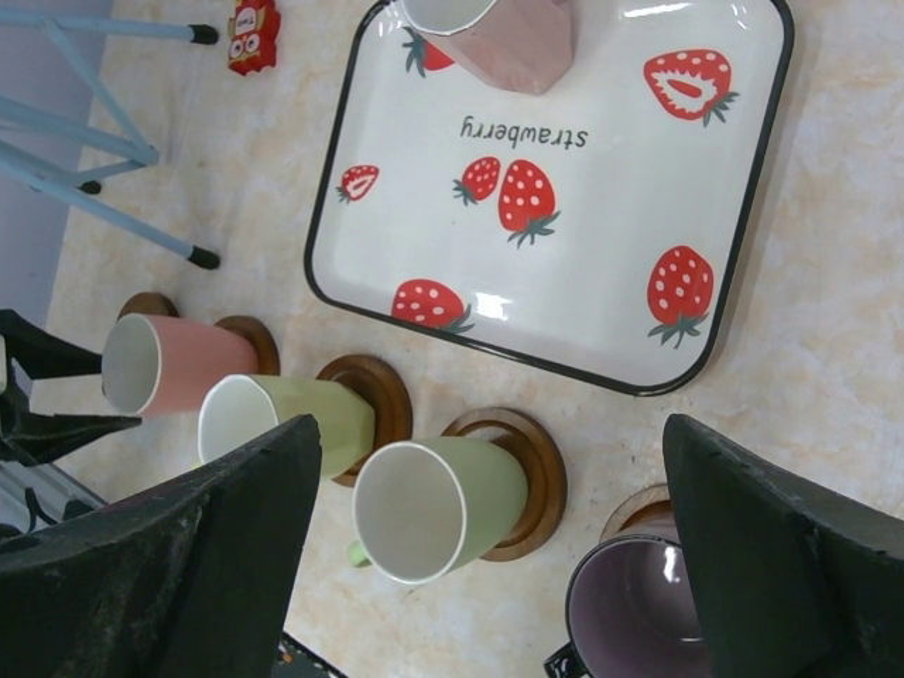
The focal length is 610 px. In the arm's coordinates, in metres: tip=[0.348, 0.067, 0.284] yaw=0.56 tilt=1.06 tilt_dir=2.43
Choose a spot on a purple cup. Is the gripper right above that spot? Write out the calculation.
Purple cup: pixel (629, 601)
Going straight down, the gripper lands at: (693, 422)
Offset right in the picture ≈ -0.039 m
Offset up in the picture ≈ -0.110 m
Picture right, in the arm's axes = (cos(yaw), sin(yaw)) = (cos(0.56), sin(0.56)) = (0.847, 0.531)
Picture up, in the arm's axes = (-sin(yaw), cos(yaw)) = (-0.531, 0.847)
Move = offset right × picture right + offset up × picture up = -0.039 × (0.847, 0.531) + (-0.110) × (-0.531, 0.847) = (0.025, -0.114) m
New position = tip + move = (0.348, 0.067) + (0.025, -0.114) = (0.373, -0.047) m
Length of the move = √(0.025² + (-0.114)²) = 0.117 m
Lined up (within 0.02 m)? 0.117 ≥ 0.02, so no
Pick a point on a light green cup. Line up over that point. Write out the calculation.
Light green cup: pixel (250, 401)
Going straight down, the gripper lands at: (693, 422)
Offset right in the picture ≈ -0.286 m
Offset up in the picture ≈ 0.011 m
Picture right, in the arm's axes = (cos(yaw), sin(yaw)) = (cos(0.56), sin(0.56)) = (0.847, 0.531)
Picture up, in the arm's axes = (-sin(yaw), cos(yaw)) = (-0.531, 0.847)
Move = offset right × picture right + offset up × picture up = -0.286 × (0.847, 0.531) + 0.011 × (-0.531, 0.847) = (-0.248, -0.143) m
New position = tip + move = (0.348, 0.067) + (-0.248, -0.143) = (0.100, -0.076) m
Length of the move = √((-0.248)² + (-0.143)²) = 0.286 m
Lined up before moving (within 0.02 m)? 0.286 ≥ 0.02, so no
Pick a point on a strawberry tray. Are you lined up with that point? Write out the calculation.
Strawberry tray: pixel (530, 219)
Going straight down, the gripper lands at: (693, 422)
Offset right in the picture ≈ -0.111 m
Offset up in the picture ≈ 0.146 m
Picture right, in the arm's axes = (cos(yaw), sin(yaw)) = (cos(0.56), sin(0.56)) = (0.847, 0.531)
Picture up, in the arm's axes = (-sin(yaw), cos(yaw)) = (-0.531, 0.847)
Move = offset right × picture right + offset up × picture up = -0.111 × (0.847, 0.531) + 0.146 × (-0.531, 0.847) = (-0.172, 0.065) m
New position = tip + move = (0.348, 0.067) + (-0.172, 0.065) = (0.176, 0.132) m
Length of the move = √((-0.172)² + 0.065²) = 0.184 m
Lined up (within 0.02 m)? 0.184 ≥ 0.02, so no
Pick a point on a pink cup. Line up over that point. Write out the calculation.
Pink cup: pixel (168, 353)
Going straight down, the gripper lands at: (693, 422)
Offset right in the picture ≈ -0.387 m
Offset up in the picture ≈ 0.050 m
Picture right, in the arm's axes = (cos(yaw), sin(yaw)) = (cos(0.56), sin(0.56)) = (0.847, 0.531)
Picture up, in the arm's axes = (-sin(yaw), cos(yaw)) = (-0.531, 0.847)
Move = offset right × picture right + offset up × picture up = -0.387 × (0.847, 0.531) + 0.050 × (-0.531, 0.847) = (-0.354, -0.163) m
New position = tip + move = (0.348, 0.067) + (-0.354, -0.163) = (-0.006, -0.096) m
Length of the move = √((-0.354)² + (-0.163)²) = 0.390 m
Lined up before moving (within 0.02 m)? 0.390 ≥ 0.02, so no
